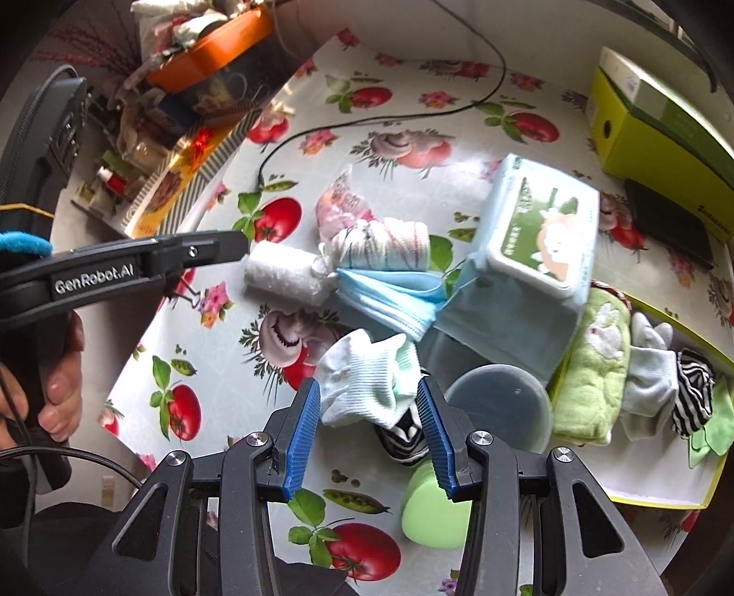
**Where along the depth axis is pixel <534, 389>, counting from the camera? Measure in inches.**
5.4 inches

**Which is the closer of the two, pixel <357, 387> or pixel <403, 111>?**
Pixel <357, 387>

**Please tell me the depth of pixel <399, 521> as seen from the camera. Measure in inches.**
7.2 inches

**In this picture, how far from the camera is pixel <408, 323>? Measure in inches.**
7.4 inches

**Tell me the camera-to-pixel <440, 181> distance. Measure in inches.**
10.4 inches

